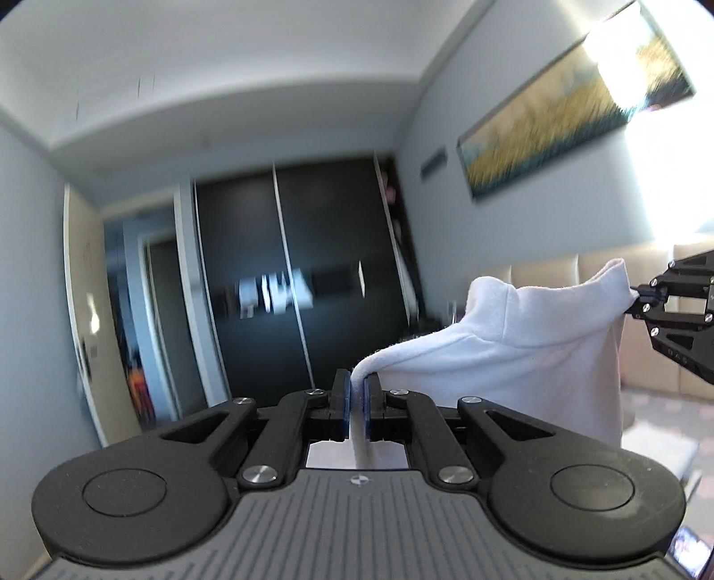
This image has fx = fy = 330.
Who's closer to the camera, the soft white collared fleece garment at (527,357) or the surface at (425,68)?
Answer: soft white collared fleece garment at (527,357)
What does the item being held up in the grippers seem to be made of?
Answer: Soft, fleecy fabric
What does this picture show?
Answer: A dark gripper is in front of the camera in a bedroom, with a piece of white clothing held up between it and another gripper at the right.
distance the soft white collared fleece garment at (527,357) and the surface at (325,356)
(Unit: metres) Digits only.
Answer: 2.58
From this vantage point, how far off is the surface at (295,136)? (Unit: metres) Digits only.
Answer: 2.34
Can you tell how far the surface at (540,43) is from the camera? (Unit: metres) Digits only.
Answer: 0.94
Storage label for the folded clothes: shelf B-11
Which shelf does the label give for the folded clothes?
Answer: The label gives shelf B-11.
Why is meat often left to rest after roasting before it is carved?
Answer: Resting helps the meat keep more of its juices when it is cut.
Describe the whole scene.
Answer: The view looks up across a bedroom with pale walls, an open door on the left and a tall dark wardrobe at the back. A long landscape picture hangs on the right wall above a padded cream headboard. In front, a white garment is stretched between two black grippers.
